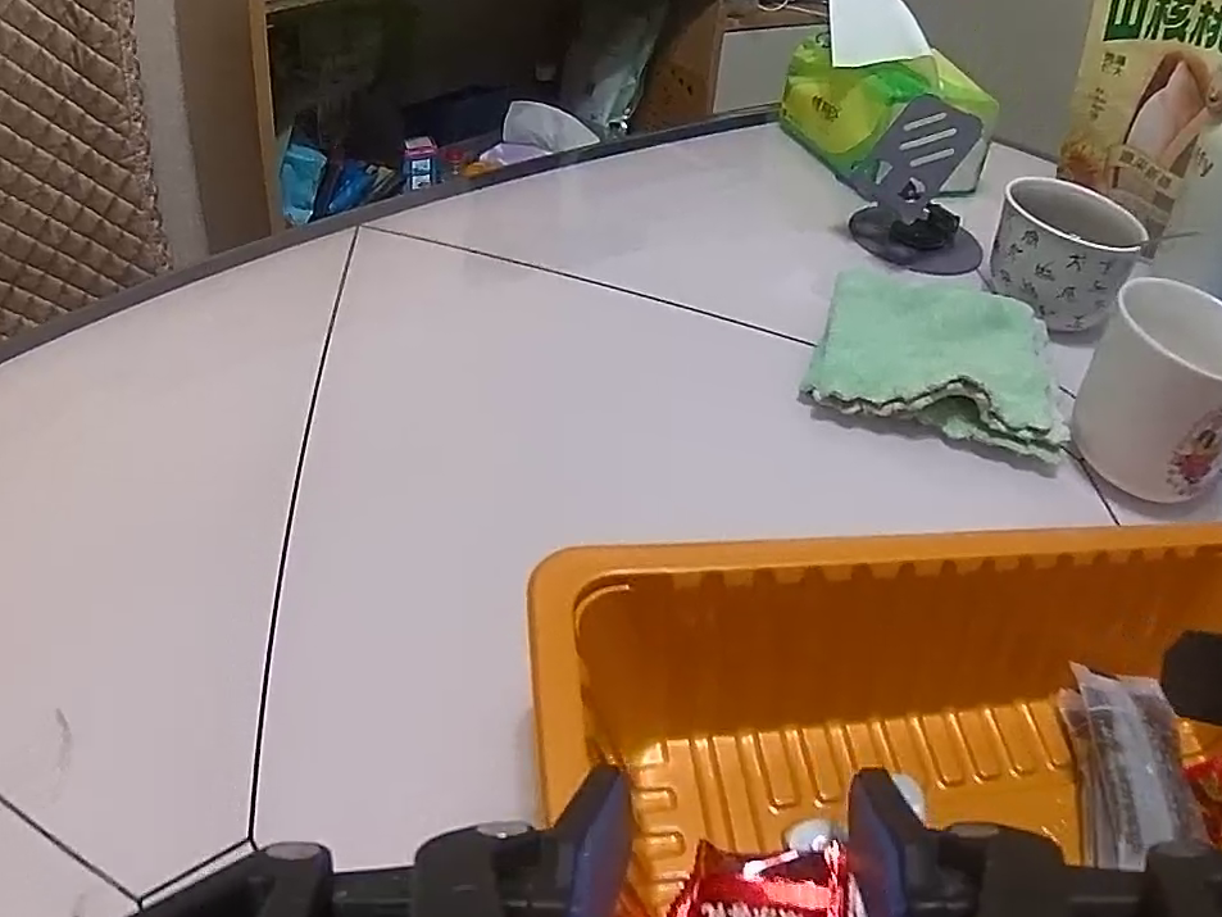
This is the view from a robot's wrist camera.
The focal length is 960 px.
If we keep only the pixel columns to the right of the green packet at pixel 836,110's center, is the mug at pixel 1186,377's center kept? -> yes
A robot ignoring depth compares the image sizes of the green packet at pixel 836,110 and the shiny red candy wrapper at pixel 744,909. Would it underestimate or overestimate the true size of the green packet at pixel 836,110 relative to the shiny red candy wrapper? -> underestimate
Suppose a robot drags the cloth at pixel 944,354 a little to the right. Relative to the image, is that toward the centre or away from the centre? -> away from the centre
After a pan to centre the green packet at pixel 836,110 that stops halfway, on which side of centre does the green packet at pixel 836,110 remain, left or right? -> right
